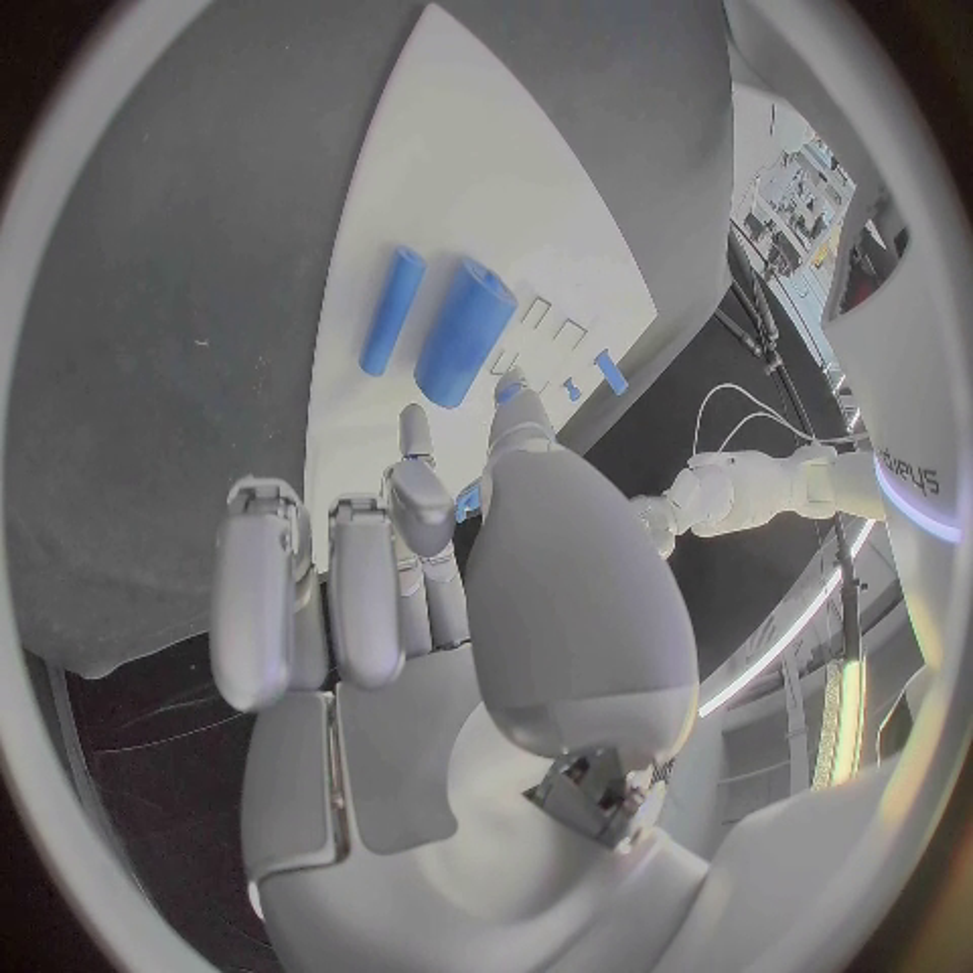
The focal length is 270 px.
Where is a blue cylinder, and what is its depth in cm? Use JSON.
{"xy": [477, 305], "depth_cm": 11.4}
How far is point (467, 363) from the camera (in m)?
0.132
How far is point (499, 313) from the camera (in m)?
0.118
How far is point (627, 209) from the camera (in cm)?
13.5
